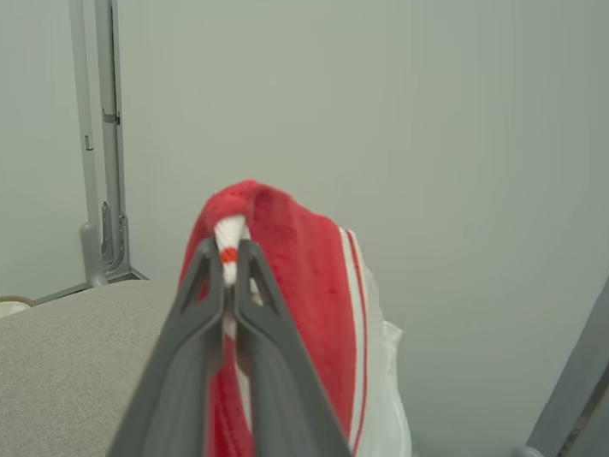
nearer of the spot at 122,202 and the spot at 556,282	the spot at 556,282
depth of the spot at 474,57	52.1 cm
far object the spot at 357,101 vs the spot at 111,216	the spot at 111,216
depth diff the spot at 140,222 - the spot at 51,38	25.6 cm
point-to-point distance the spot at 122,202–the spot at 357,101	71.6 cm
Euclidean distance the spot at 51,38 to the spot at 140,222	47.3 cm
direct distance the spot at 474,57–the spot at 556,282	26.9 cm
